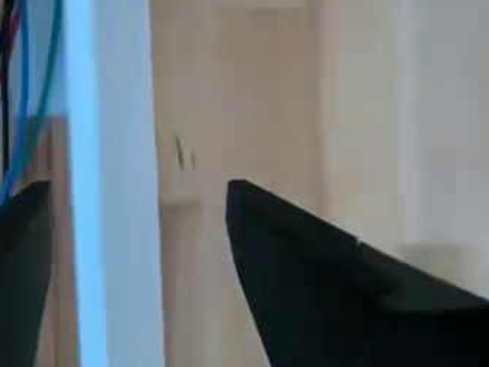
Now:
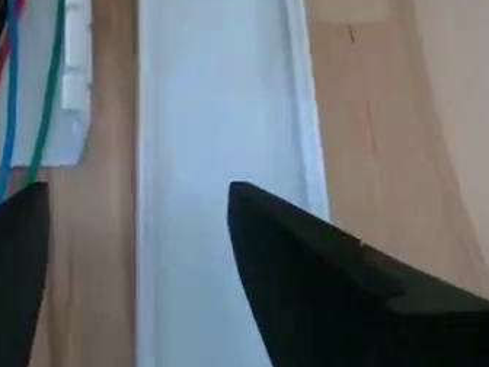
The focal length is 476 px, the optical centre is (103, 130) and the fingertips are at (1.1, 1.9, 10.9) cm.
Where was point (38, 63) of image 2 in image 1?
[44, 32]
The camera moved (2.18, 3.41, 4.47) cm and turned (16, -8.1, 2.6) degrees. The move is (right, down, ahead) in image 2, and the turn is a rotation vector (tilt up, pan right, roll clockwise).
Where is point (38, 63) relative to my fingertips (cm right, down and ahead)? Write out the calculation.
Match in image 1: (44, 32)
Lens distortion: small
Corrected for the turn = (44, 32) rotated by (-16, 8.1, -2.6) degrees = (111, 168)
Disparity in y = 168 - 63 = 105 px
Pixels from centre = 168 - 130 = 38 px
Depth = (focal length × move down - pixels from centre × move ahead) / disparity = (476 × 3.41 - 38 × 4.47) / 105 = (1623.16 - 169.86) / 105 = 1453.3 / 105 = 13.8 cm
Right of the camera = (x - centre x) × depth / focal length = (38 - 103) × 13.8 / 476 = -1.9 cm
Down from the camera = (y - centre y) × depth / focal length = (63 - 130) × 13.8 / 476 = -1.9 cm
From the fingertips = (right, down, depth) - fingertips = (-1.9, -1.9, 13.8) - (1.1, 1.9, 10.9) = (-3.0, -3.8, 2.9) cm
Between the fingers? no
